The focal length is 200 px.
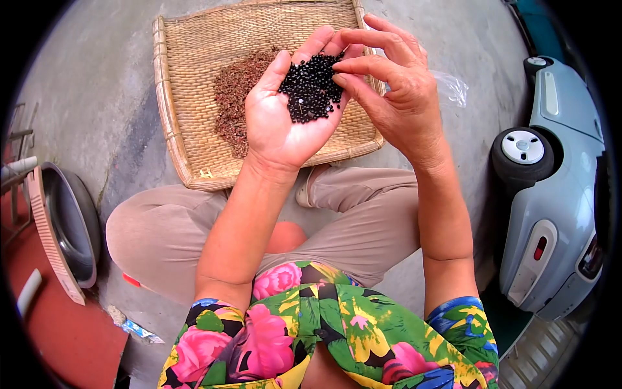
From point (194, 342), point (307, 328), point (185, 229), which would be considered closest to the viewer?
point (194, 342)

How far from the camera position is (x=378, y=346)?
0.510ft

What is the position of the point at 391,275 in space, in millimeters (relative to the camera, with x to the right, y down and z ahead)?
(455, 389, 947)

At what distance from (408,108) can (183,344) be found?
0.29m

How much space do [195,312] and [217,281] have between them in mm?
59

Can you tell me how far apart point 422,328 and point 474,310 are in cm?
7.5

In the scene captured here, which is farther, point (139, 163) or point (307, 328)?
point (139, 163)

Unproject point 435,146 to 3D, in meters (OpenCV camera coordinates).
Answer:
(0.110, -0.047, 0.139)

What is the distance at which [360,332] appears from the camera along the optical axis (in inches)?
6.96

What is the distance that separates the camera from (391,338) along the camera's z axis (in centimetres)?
16.8

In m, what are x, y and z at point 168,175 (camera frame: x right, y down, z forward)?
(-0.430, -0.086, 0.515)

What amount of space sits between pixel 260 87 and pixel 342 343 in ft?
0.84

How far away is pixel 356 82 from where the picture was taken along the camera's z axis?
140 mm

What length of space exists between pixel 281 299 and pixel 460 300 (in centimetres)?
23.7

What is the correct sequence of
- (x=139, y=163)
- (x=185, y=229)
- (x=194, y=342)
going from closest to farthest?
(x=194, y=342) → (x=185, y=229) → (x=139, y=163)

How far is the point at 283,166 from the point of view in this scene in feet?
0.60

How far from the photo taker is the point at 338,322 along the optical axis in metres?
0.19

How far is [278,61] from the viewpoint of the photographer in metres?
0.14

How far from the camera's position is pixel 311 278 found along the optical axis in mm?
326

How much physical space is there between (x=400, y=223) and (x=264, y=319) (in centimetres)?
24.0

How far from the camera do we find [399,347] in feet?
0.51

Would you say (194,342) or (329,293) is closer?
(194,342)
